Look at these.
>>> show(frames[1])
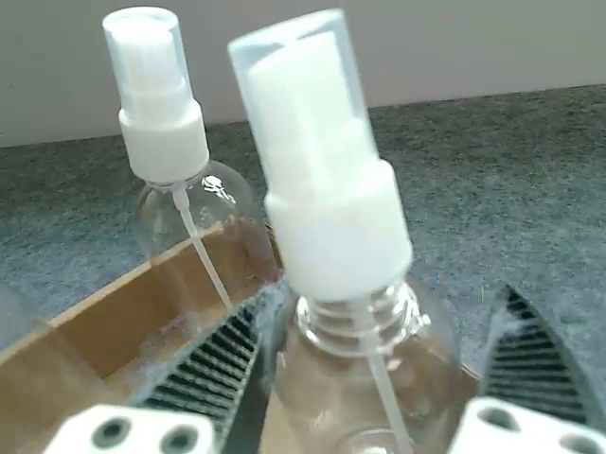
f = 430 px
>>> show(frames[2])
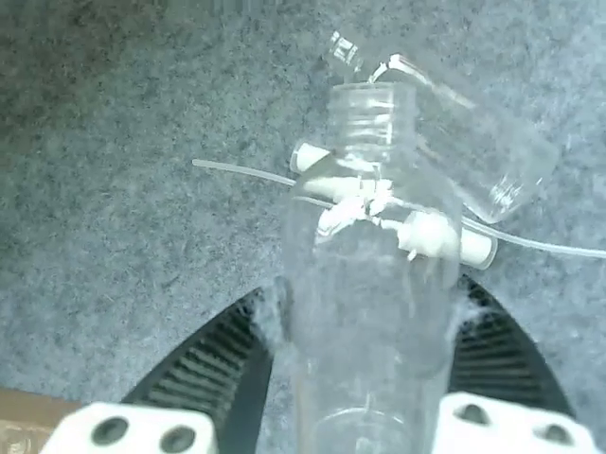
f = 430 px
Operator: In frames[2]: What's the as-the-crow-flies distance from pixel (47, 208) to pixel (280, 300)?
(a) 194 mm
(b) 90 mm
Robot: a
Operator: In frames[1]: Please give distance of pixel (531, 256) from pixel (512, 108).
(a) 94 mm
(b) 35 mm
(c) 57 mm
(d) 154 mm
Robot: d
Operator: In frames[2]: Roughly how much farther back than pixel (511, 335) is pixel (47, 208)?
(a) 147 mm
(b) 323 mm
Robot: a
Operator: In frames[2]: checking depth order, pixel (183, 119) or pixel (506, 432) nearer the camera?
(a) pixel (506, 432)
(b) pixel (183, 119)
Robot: a
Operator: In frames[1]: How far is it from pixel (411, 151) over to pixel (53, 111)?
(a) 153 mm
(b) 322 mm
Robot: b
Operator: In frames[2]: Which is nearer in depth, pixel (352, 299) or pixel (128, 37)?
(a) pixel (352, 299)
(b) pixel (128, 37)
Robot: a
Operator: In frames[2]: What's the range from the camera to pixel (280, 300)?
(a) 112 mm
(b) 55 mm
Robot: a
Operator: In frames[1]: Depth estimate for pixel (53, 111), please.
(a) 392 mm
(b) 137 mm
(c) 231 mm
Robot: a
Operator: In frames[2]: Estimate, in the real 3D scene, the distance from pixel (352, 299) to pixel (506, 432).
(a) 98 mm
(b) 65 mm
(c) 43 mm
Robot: c
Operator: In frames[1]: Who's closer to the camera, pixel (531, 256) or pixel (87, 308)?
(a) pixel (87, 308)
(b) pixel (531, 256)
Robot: a
